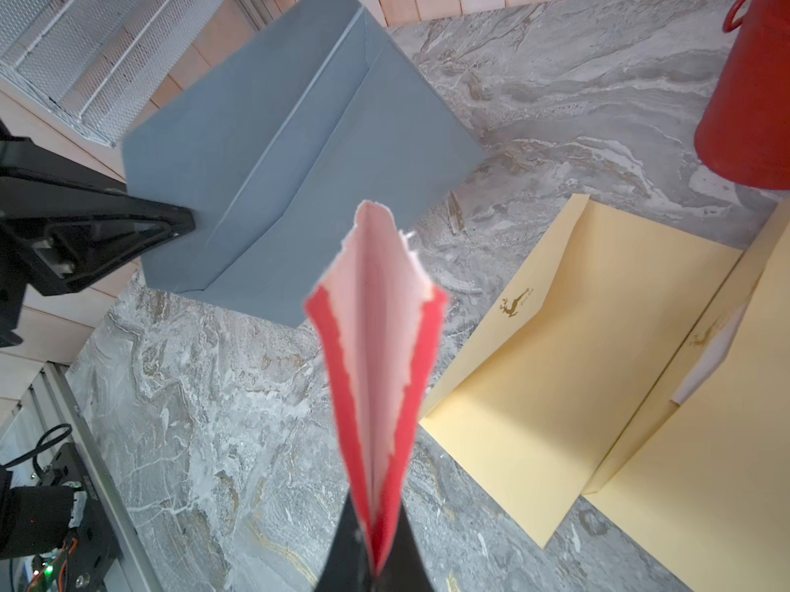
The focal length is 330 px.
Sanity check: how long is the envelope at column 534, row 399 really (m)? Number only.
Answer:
0.223
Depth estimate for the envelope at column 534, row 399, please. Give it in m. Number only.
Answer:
0.238
